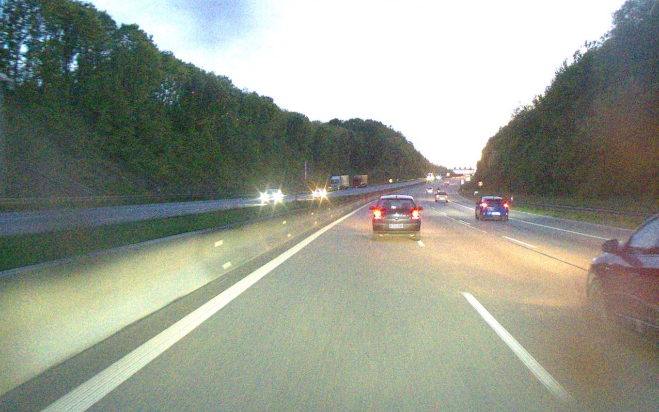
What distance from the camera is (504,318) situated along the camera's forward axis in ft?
31.7

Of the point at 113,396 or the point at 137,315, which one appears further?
the point at 137,315

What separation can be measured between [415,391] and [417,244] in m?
17.6

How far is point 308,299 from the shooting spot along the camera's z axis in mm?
11245

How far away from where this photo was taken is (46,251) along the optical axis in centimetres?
849

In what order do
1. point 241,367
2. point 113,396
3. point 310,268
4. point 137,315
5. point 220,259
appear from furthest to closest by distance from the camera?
1. point 310,268
2. point 220,259
3. point 137,315
4. point 241,367
5. point 113,396

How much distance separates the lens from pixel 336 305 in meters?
10.7

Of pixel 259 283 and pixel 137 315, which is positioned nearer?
pixel 137 315

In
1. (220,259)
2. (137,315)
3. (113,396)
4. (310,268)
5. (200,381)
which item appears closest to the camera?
(113,396)

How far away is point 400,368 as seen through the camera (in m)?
6.89

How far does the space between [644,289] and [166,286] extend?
6.26 meters

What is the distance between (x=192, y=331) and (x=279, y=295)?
10.2ft

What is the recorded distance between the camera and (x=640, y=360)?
23.9ft

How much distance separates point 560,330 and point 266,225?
13213 mm

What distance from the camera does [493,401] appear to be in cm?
579

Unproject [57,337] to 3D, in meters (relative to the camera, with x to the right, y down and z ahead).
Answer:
(-2.40, 1.11, 7.12)

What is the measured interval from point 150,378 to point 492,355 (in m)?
3.17

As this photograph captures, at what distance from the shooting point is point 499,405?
5692 millimetres

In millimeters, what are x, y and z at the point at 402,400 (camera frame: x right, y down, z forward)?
(548, 1382, 5849)

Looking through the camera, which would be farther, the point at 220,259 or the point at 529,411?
the point at 220,259

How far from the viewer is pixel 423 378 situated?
6.55 metres

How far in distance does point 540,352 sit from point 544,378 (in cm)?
113

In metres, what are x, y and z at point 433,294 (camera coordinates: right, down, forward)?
(1.60, 1.29, 11.93)
